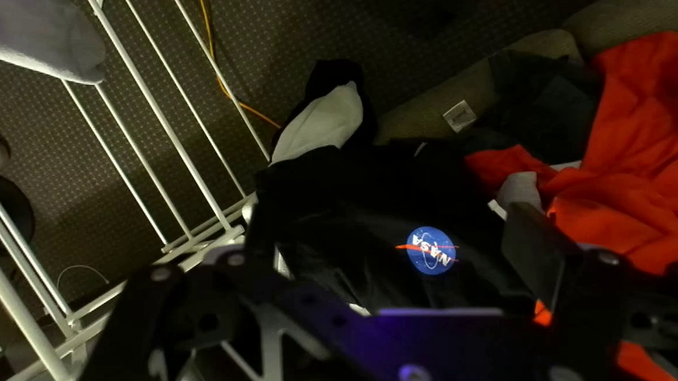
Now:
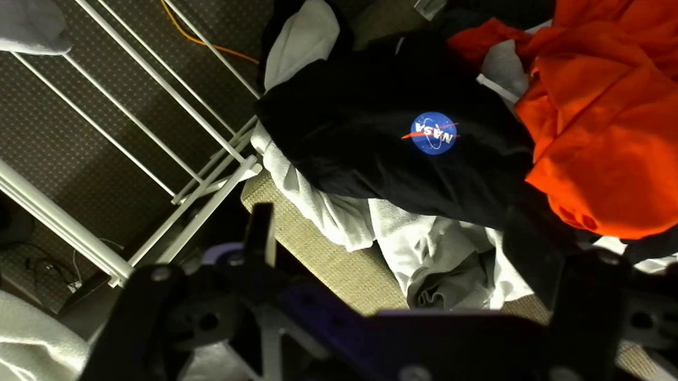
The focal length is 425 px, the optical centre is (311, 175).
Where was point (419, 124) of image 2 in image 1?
[416, 237]
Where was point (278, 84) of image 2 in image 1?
[283, 160]
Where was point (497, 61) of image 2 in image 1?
[514, 191]
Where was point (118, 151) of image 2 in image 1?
[127, 188]
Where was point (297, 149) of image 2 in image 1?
[284, 231]
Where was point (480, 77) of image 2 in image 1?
[492, 203]
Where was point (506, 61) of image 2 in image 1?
[523, 193]
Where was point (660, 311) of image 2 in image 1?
on the gripper
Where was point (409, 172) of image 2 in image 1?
[396, 286]
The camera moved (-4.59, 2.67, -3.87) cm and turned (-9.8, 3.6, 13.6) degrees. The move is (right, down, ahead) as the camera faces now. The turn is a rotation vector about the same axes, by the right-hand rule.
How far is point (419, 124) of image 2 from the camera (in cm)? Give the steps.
Match in image 1: (416, 237)
Lens distortion: small
Corrected for the turn = (416, 237) rotated by (9.8, -3.6, -13.6) degrees = (391, 141)
Disparity in x = 391 - 419 = -28 px
Pixels from centre = 391 - 311 = 80 px
Depth = (focal length * move right - pixels from centre * move ahead) / disparity = (425 * (-4.59) - 80 * (-3.87)) / (-28) = (-1950.75 - (-309.6)) / (-28) = -1641.15 / (-28) = 58.6 cm
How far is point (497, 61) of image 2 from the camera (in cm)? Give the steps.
Match in image 1: (514, 191)
Lens distortion: small
Corrected for the turn = (514, 191) rotated by (9.8, -3.6, -13.6) degrees = (475, 74)
Disparity in x = 475 - 497 = -22 px
Pixels from centre = 475 - 311 = 164 px
Depth = (focal length * move right - pixels from centre * move ahead) / disparity = (425 * (-4.59) - 164 * (-3.87)) / (-22) = (-1950.75 - (-634.68)) / (-22) = -1316.07 / (-22) = 59.8 cm
